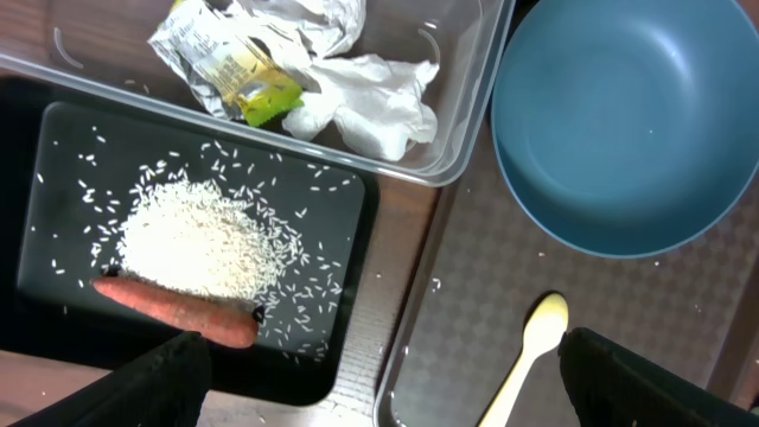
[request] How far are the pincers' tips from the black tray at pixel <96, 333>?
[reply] 31.7 centimeters
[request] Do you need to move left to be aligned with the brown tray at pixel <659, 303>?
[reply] no
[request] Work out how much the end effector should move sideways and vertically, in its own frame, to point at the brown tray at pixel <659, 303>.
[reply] right 24.1 centimeters, down 14.2 centimeters
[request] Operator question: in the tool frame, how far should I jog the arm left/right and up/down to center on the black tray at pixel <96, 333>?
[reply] left 22.9 centimeters, down 14.9 centimeters
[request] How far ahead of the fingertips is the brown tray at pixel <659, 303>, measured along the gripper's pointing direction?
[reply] 19.3 centimeters
